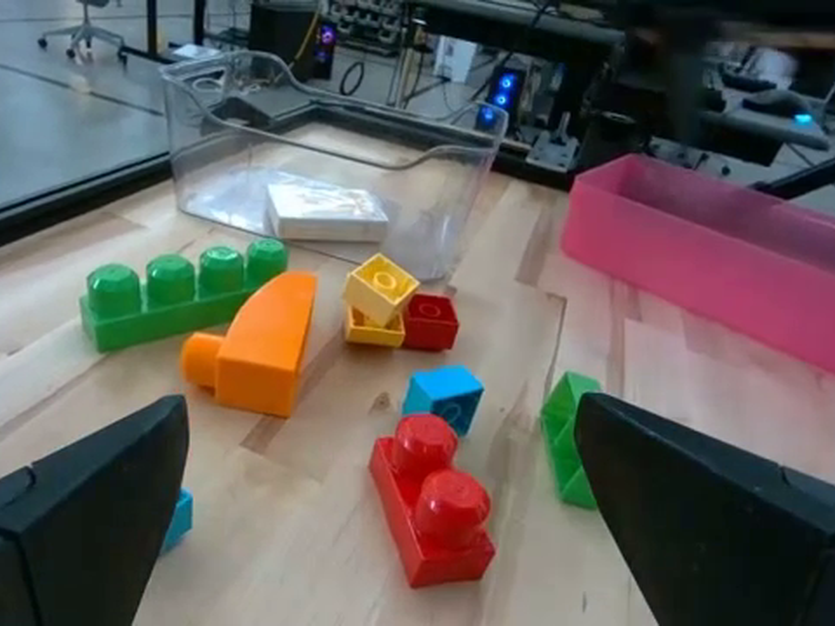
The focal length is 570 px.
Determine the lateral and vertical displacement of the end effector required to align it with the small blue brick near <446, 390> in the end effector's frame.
Right 0.041m and down 0.068m.
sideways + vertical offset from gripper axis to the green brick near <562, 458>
Right 0.099m and down 0.102m.
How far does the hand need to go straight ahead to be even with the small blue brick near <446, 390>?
0.143m.
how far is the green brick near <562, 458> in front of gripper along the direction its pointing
0.138m.
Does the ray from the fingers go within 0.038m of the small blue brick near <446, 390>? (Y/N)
N.
